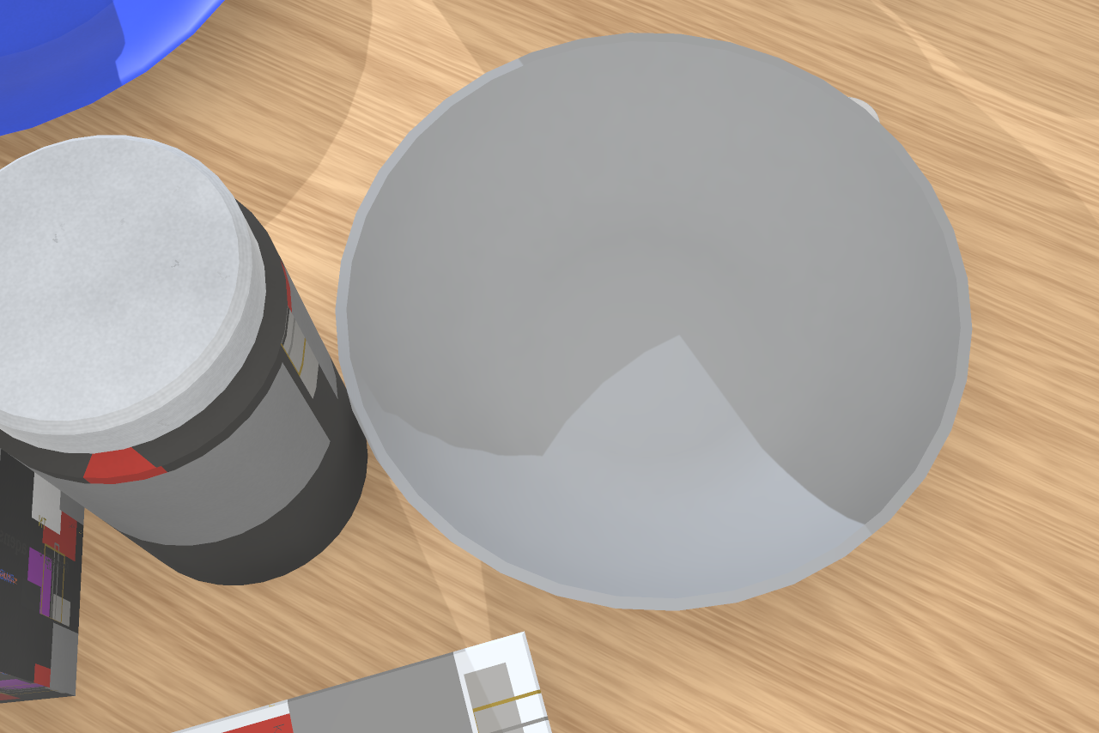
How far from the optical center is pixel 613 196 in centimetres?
37.5

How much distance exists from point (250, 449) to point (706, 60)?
183 millimetres

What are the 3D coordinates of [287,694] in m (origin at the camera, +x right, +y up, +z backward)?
(-0.070, -0.087, -0.327)

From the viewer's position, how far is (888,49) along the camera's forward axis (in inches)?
15.69

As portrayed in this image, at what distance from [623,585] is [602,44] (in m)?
0.157

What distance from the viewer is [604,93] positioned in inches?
14.44

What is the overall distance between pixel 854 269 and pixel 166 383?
0.206 metres

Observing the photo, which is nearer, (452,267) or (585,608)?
(585,608)

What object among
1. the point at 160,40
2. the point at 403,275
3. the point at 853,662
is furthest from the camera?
the point at 160,40

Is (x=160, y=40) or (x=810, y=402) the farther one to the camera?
(x=160, y=40)

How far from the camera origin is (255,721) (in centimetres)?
28.9

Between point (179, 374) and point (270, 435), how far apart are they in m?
0.040

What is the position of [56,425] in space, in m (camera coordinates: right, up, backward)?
(-0.089, -0.011, -0.222)

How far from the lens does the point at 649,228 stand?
37.2 centimetres

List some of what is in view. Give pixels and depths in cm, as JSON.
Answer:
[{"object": "bowl", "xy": [653, 321], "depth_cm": 36.0}]

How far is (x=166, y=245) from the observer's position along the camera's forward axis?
235mm

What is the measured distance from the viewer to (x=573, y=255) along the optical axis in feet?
1.211

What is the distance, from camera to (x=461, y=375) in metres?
0.351
